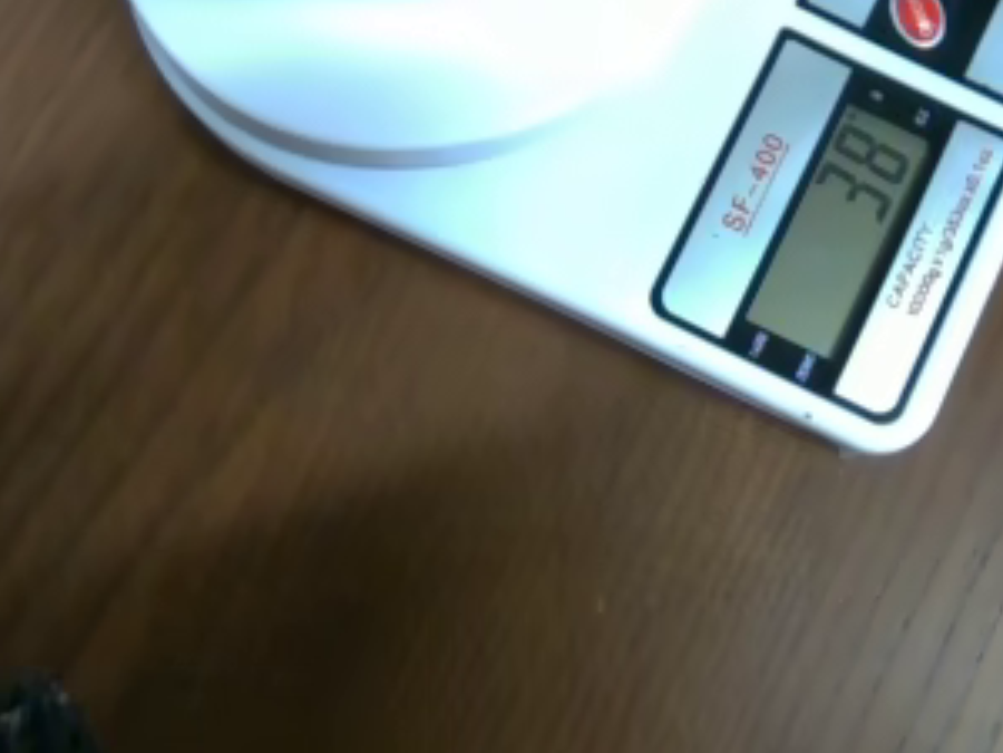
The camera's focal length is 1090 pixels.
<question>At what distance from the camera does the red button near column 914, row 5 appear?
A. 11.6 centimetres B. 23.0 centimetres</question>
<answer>B</answer>
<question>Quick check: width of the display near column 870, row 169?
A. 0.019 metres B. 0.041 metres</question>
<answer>A</answer>
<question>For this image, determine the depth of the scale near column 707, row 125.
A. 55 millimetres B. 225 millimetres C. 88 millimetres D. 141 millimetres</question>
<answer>B</answer>
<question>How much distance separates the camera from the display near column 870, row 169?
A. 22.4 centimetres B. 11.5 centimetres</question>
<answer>A</answer>
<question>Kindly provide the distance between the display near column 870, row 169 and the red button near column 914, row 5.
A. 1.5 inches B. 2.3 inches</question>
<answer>A</answer>
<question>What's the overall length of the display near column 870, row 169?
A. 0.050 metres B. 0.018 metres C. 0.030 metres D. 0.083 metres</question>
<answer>A</answer>
